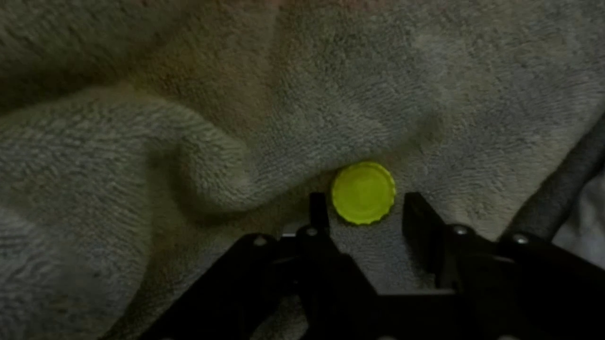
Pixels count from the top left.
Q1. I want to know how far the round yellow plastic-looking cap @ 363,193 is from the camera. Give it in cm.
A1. 16.3 cm

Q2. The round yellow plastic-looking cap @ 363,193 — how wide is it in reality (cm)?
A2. 3.1 cm

